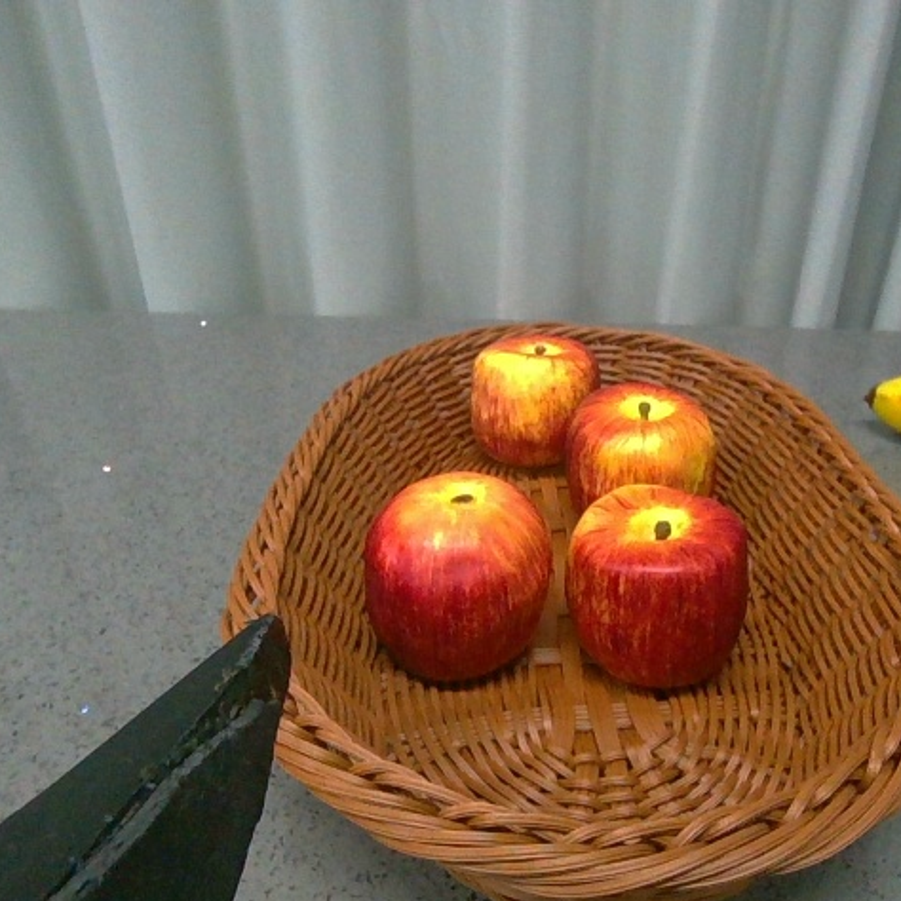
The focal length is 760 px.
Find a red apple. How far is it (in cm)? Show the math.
Location: (533, 381)
Edge pixels: (535, 335), (535, 466)
Span in pixels = 466 - 335 = 131 px
True span ≈ 7.1 cm
Depth = focal length · true span / span in pixels = 760 · 7.1 / 131 = 41.2 cm
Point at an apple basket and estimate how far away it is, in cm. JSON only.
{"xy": [561, 787], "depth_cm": 23.7}
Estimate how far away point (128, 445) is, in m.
0.460
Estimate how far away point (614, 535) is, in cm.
26.3
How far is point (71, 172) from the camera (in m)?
0.670
